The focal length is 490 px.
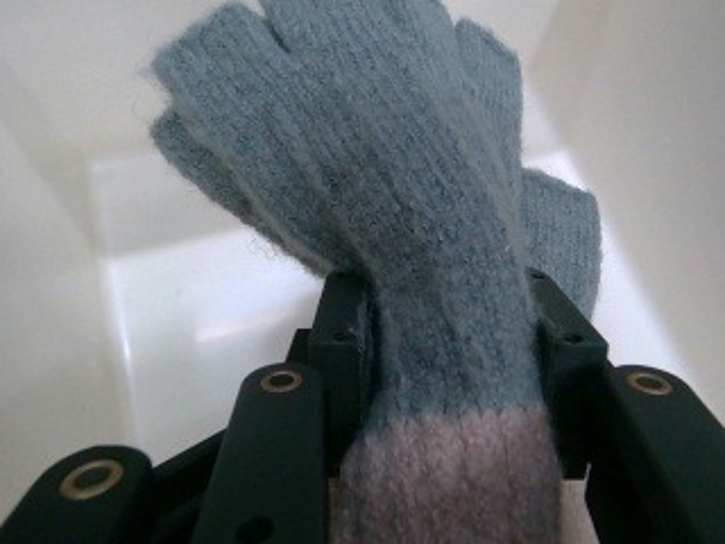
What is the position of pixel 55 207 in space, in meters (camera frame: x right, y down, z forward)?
(-0.114, -0.024, 0.189)

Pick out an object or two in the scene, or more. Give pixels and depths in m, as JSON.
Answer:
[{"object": "grey glove", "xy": [411, 191], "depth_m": 0.082}]

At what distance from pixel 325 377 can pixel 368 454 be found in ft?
0.044

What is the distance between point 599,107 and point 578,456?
0.191 metres

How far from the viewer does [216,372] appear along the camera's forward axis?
186mm

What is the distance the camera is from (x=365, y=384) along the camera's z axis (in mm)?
80

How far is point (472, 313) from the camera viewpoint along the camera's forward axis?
0.079 m

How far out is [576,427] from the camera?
75 mm

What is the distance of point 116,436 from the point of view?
0.576 ft

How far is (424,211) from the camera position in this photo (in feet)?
0.267

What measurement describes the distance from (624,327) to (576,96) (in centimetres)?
10.8

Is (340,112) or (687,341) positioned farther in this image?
(687,341)

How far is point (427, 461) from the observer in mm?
72

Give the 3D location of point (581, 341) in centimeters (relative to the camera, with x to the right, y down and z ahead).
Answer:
(3.5, 1.1, 7.6)

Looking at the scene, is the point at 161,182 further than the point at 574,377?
Yes

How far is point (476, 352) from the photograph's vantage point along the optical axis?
77mm

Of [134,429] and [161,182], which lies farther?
[161,182]

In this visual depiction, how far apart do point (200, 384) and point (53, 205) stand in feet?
0.281
